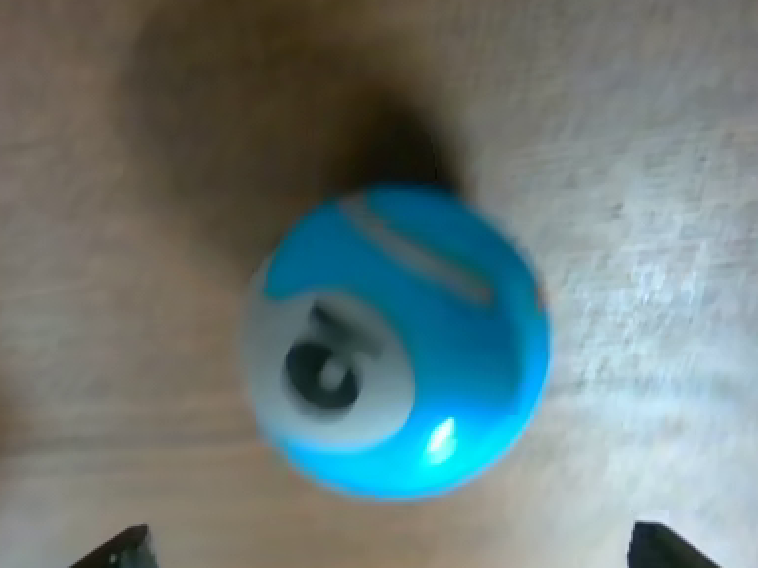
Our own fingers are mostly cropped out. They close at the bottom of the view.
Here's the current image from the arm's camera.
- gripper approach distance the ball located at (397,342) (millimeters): 20
